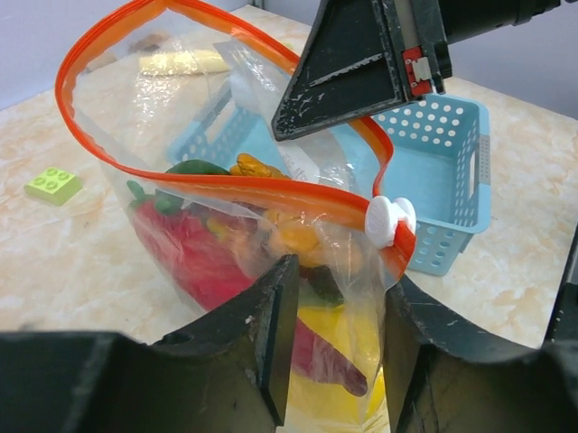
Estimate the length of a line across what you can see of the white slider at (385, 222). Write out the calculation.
Real size ≈ 1.5 cm
Endpoints: (365, 222), (415, 222)
Apparent size = 415 - 365 = 50 px
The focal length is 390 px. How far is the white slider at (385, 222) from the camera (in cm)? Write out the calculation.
Distance = focal length * real size / apparent size = 390 * 1.5 / 50 = 11.7 cm
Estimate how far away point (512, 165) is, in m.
0.51
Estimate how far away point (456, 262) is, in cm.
40.3
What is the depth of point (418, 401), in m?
0.07
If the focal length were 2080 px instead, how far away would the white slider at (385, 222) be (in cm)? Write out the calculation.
Distance = focal length * real size / apparent size = 2080 * 1.5 / 50 = 62.4 cm
